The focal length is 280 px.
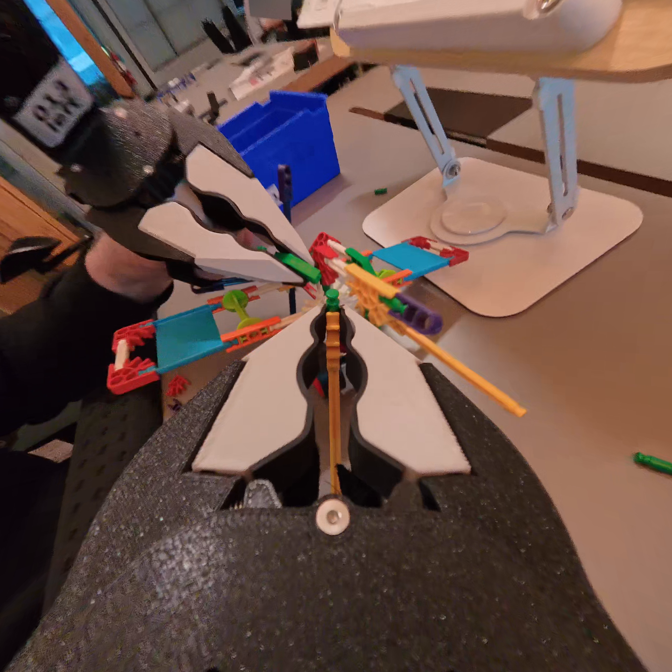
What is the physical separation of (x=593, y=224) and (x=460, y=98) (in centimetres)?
37.1

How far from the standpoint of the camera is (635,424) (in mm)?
166

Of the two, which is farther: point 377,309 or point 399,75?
point 399,75

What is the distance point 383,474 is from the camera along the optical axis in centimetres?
7.1

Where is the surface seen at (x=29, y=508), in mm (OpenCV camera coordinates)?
(-293, 165, 270)

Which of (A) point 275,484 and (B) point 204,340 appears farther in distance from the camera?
(B) point 204,340

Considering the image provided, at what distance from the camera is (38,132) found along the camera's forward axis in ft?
0.49

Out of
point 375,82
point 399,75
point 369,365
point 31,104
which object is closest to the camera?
point 369,365

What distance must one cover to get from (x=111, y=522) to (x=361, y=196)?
1.411 feet

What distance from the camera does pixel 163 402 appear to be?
0.31 metres

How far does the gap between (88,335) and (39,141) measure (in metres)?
0.19

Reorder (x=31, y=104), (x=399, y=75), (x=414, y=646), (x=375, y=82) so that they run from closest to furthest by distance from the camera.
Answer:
(x=414, y=646) → (x=31, y=104) → (x=399, y=75) → (x=375, y=82)

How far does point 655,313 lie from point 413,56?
0.790 ft

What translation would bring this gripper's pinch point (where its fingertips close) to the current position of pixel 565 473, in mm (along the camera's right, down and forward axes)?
(133, 95, 12)

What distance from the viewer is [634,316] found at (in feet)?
0.65

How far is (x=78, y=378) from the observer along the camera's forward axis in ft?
1.00

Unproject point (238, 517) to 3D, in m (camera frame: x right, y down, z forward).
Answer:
(-0.018, 0.033, 0.051)

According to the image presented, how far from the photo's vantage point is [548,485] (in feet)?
0.54

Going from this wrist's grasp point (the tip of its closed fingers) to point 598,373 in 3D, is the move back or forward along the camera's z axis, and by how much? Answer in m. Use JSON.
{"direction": "forward", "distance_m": 0.034}

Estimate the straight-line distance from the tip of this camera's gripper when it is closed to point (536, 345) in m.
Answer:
0.16

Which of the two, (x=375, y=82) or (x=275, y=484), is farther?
(x=375, y=82)

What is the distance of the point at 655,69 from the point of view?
99mm

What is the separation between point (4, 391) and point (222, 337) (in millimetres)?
285

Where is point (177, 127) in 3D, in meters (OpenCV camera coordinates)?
(-0.098, -0.130, 0.175)

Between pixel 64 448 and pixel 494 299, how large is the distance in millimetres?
742

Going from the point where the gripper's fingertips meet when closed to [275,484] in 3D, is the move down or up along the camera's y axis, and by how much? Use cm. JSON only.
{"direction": "down", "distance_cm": 5.2}

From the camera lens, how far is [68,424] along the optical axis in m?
0.47
